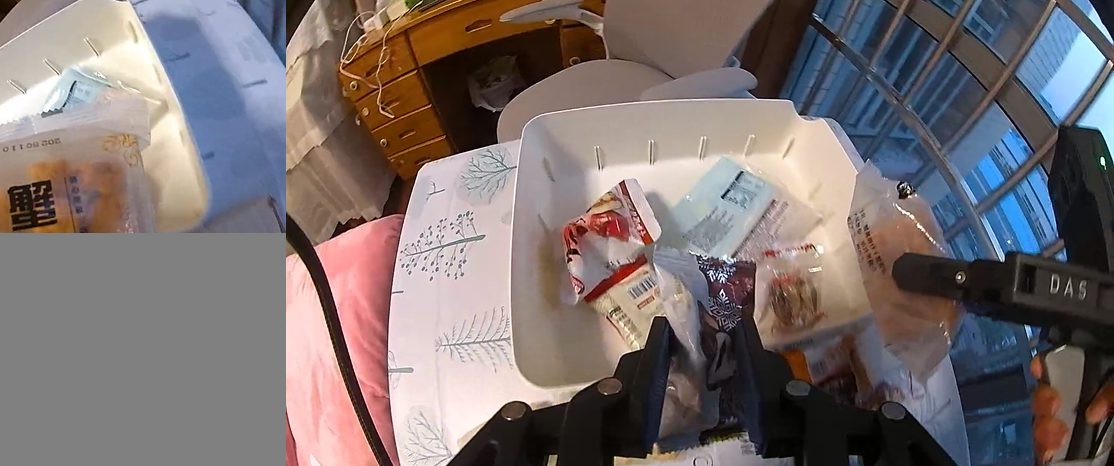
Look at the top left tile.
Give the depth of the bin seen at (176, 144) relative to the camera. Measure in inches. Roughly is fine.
10 inches
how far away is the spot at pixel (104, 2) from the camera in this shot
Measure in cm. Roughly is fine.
27 centimeters
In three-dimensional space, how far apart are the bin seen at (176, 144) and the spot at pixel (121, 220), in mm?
179 millimeters
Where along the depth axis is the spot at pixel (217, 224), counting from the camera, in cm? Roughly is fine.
20 centimeters
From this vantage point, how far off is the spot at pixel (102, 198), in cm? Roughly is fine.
8 centimeters
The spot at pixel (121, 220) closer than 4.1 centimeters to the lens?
no
